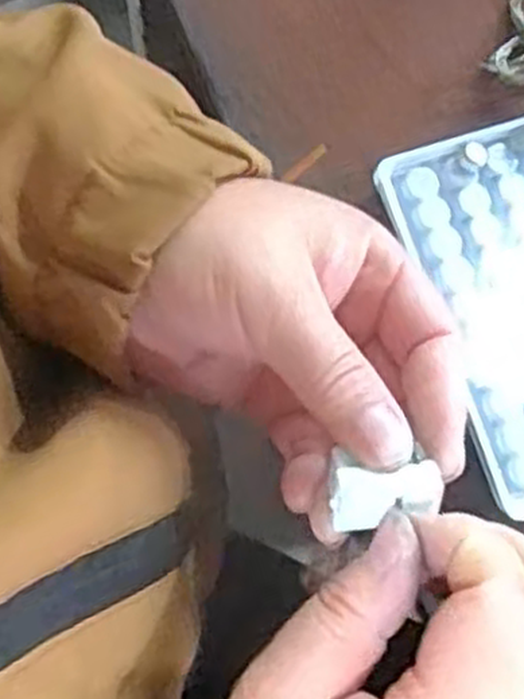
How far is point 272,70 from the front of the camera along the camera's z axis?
348 mm

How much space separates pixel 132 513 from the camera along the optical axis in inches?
9.37

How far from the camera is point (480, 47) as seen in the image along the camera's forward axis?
0.348 m

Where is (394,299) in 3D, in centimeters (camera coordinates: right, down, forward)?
(3.8, -1.5, 25.8)

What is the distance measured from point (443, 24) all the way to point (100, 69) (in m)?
0.162

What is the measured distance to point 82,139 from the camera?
0.795 feet

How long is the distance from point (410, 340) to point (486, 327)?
7.6cm

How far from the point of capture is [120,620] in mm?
244

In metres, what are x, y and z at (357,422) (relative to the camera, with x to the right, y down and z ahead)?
(0.024, 0.017, 0.237)

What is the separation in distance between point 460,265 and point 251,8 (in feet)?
0.442

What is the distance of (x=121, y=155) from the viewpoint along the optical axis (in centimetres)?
24.1

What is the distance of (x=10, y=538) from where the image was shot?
201mm

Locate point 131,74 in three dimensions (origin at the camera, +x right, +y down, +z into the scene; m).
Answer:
(-0.040, -0.084, 0.261)

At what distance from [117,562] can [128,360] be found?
6.0 centimetres

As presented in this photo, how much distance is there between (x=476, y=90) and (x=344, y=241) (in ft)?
0.425

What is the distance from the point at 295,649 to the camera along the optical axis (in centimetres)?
23.1

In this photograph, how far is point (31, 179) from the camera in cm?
24.5
